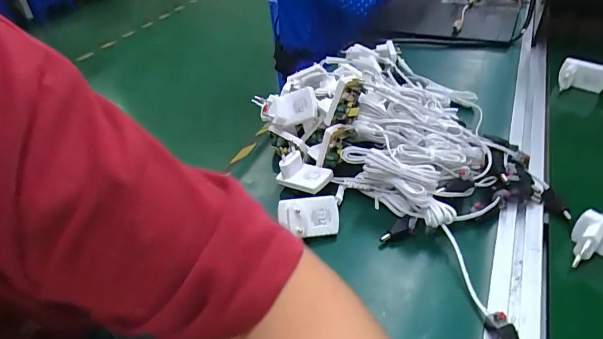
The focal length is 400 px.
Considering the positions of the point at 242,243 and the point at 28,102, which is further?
the point at 242,243

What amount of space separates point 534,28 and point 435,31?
0.173m

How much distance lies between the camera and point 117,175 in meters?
0.183

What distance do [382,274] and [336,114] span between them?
0.607 ft

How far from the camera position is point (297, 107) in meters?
0.481

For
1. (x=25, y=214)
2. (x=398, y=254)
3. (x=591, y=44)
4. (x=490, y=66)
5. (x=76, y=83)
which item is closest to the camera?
(x=25, y=214)

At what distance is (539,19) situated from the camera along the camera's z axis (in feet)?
2.498

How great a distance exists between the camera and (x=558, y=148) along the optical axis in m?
0.671

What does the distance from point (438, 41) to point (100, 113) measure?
2.388 feet

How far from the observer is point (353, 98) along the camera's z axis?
0.453 meters

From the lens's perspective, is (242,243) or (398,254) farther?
(398,254)

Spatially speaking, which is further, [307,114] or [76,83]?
[307,114]

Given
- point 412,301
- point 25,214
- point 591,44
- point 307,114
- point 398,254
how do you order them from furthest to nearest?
1. point 591,44
2. point 307,114
3. point 398,254
4. point 412,301
5. point 25,214

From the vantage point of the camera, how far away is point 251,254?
204 millimetres

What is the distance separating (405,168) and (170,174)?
25.7 cm

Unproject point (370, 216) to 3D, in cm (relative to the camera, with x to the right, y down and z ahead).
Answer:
(7.5, 5.1, 43.2)

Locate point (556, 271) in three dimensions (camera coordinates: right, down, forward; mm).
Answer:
(251, 100, 392)

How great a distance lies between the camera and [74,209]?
0.169 m

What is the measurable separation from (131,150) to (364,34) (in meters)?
0.742

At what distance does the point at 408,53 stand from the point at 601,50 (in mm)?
438

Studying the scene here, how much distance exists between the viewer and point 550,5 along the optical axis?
73.8 cm

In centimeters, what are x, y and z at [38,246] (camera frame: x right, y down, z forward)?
(-10.9, 3.2, 16.5)

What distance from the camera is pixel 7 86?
166 mm
